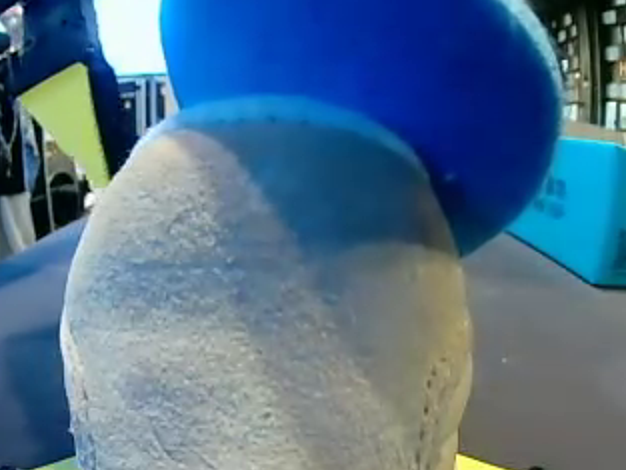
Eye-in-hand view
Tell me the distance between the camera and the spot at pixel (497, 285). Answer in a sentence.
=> I'd say 0.349 meters.
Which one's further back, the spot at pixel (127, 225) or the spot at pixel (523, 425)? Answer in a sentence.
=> The spot at pixel (523, 425), it's more distant.
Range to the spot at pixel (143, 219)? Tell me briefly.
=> Approximately 0.063 meters.
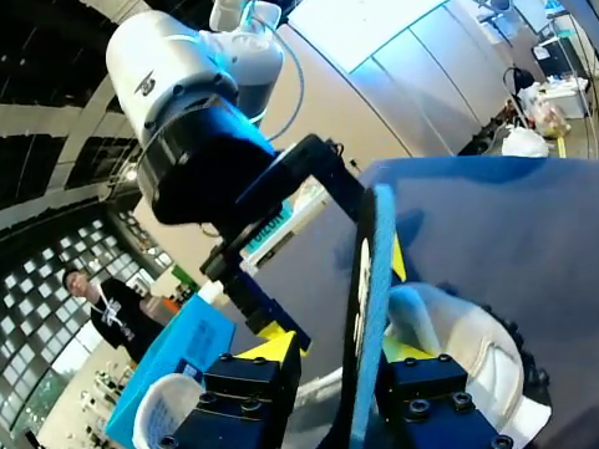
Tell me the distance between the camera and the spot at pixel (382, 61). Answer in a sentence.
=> I'd say 1.753 meters.
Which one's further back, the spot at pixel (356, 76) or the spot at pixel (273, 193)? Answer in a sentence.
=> The spot at pixel (356, 76), it's more distant.
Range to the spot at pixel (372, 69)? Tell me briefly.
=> Approximately 1.770 meters.
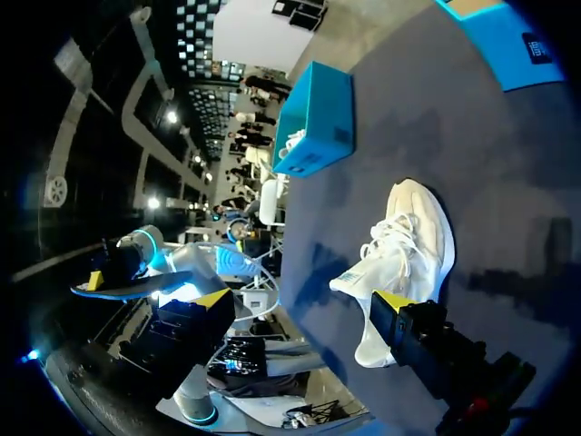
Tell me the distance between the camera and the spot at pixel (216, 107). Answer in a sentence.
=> I'd say 5.749 meters.
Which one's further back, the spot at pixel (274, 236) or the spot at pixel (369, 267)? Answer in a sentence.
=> The spot at pixel (274, 236), it's more distant.
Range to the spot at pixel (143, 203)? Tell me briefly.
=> Approximately 4.835 meters.
